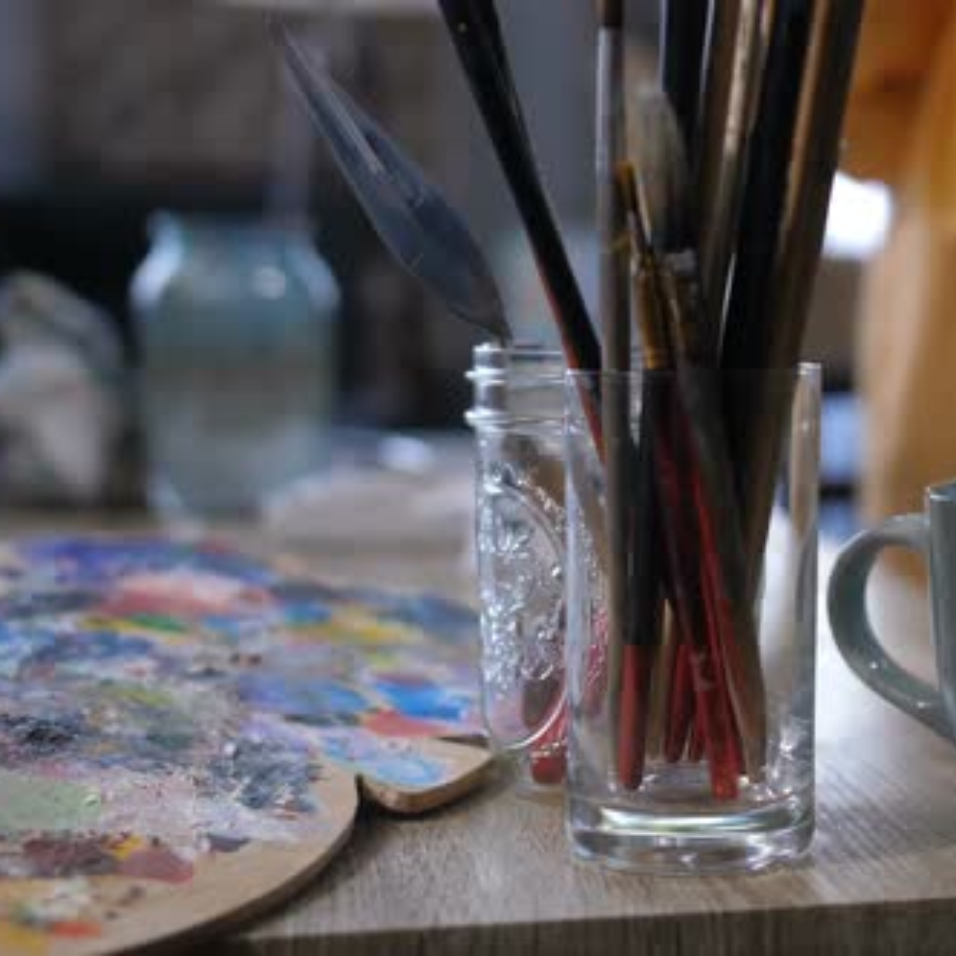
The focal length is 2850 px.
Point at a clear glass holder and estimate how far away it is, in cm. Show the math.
Pixel: (692, 614)
Edge pixels: (692, 868), (698, 372)
Apparent size = √((698 − 692)² + (868 − 372)²) = 496 px
Physical size ≈ 12.4 cm
Depth = focal length × physical size / apparent size = 2850 × 12.4 / 496 = 71.2 cm
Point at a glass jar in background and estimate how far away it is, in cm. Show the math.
Pixel: (519, 554)
Edge pixels: (513, 346), (531, 790)
Apparent size = √((531 − 513)² + (790 − 346)²) = 444 px
Physical size ≈ 12.4 cm
Depth = focal length × physical size / apparent size = 2850 × 12.4 / 444 = 79.6 cm
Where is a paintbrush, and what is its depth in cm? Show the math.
Pixel: (698, 416)
Edge pixels: (646, 87), (750, 773)
Apparent size = √((750 − 646)² + (773 − 87)²) = 694 px
Physical size ≈ 17.0 cm
Depth = focal length × physical size / apparent size = 2850 × 17.0 / 694 = 69.8 cm
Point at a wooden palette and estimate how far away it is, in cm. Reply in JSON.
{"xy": [280, 646], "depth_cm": 92.8}
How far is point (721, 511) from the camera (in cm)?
70.3
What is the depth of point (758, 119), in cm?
71.3
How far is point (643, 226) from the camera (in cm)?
68.7
